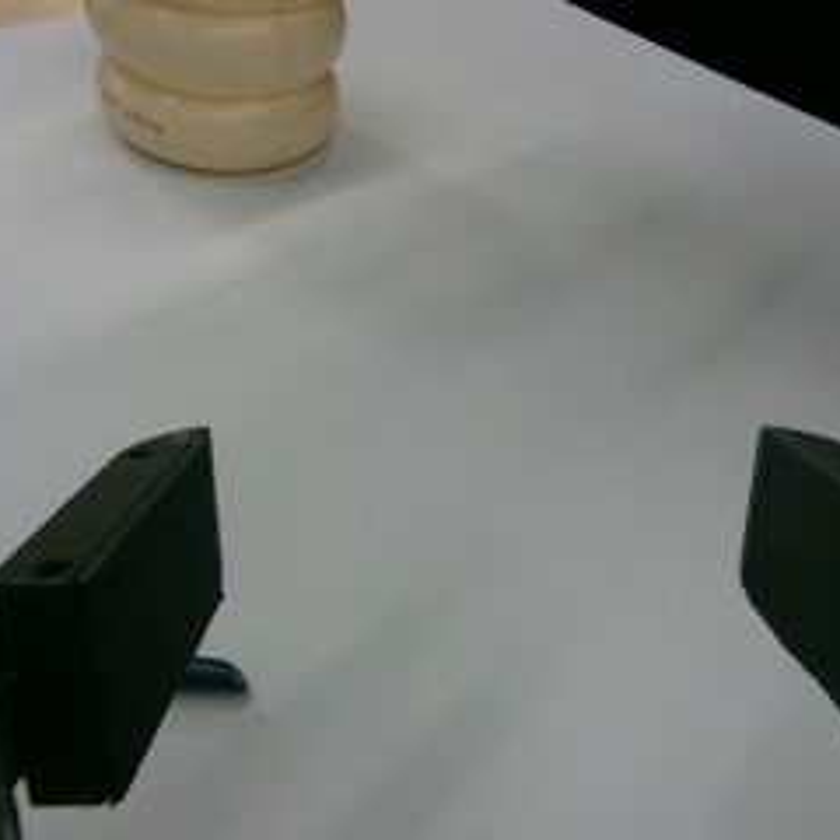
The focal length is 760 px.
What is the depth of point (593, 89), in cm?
44.5
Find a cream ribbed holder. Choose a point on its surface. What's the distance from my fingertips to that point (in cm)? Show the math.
Where the fingertips would meet: pixel (492, 464), depth ≈ 11.2 cm
Cream ribbed holder: pixel (215, 64), depth ≈ 27.8 cm
Ahead = object depth - fingertip depth = 27.8 - 11.2 = 16.6 cm
Right of the fingertips ≈ -8.6 cm
Down from the fingertips ≈ -13.7 cm
Total distance = √(ahead² + right² + down²) = √(16.6² + (-8.6)² + (-13.7)²) = 23.2 cm
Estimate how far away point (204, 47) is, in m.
0.273
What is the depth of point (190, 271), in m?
0.272
